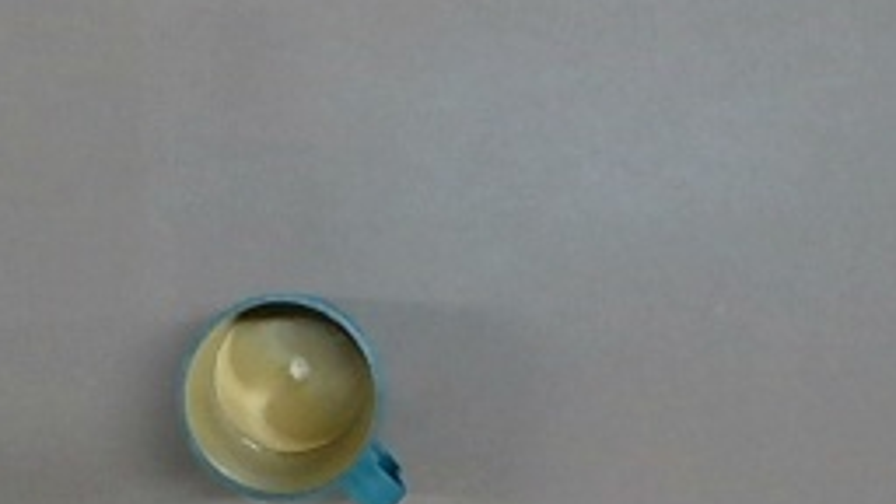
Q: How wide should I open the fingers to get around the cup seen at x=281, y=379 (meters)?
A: 0.090m, roughly.
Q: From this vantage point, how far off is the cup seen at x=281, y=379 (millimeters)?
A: About 620mm.
